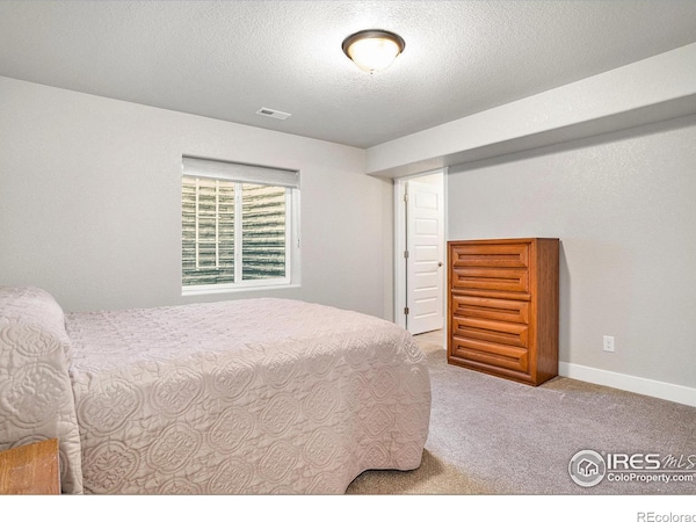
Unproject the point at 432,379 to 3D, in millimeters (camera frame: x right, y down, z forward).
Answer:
(690, 980, 3180)

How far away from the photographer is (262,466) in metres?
1.35

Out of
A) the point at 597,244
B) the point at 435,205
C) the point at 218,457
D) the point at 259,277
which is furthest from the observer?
the point at 435,205

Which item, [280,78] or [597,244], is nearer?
[280,78]

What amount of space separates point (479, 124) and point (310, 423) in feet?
9.45

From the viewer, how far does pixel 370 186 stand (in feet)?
15.2

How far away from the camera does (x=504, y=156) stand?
3739 mm

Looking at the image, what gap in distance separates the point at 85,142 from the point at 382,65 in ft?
7.45

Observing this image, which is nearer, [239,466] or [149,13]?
[239,466]

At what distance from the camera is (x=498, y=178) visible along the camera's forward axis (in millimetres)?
3791

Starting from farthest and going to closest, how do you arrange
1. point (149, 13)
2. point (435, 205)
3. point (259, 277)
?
point (435, 205), point (259, 277), point (149, 13)

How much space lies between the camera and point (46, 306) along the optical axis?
1356 mm

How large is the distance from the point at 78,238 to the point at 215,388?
2.28 metres

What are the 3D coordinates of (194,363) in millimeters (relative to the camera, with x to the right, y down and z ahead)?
(-512, 342, 1266)

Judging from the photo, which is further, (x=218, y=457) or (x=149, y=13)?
(x=149, y=13)

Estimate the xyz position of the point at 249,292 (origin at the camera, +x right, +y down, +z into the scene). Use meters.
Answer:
(-0.95, 0.31, 3.70)

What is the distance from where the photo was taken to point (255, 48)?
225cm

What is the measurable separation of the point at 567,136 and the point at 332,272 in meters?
2.50

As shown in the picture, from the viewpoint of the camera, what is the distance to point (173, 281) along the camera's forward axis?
3.23 meters

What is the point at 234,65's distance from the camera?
8.08ft

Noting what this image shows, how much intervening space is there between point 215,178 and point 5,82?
1.53 m

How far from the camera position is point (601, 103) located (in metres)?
2.64

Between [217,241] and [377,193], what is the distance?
2004 mm
